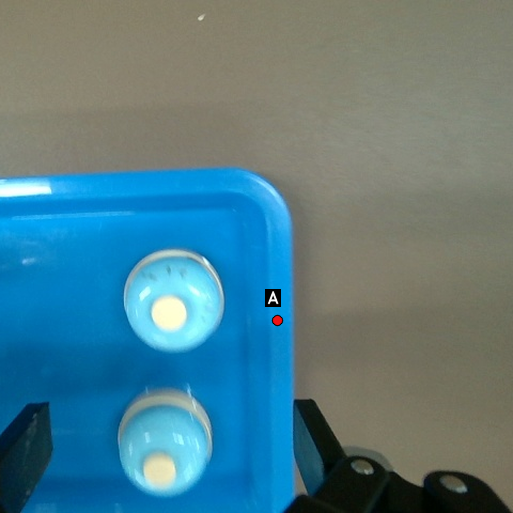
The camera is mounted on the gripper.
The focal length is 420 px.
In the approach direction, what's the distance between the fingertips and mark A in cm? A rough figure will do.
9
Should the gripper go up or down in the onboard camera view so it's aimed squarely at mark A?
up
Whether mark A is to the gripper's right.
Yep.
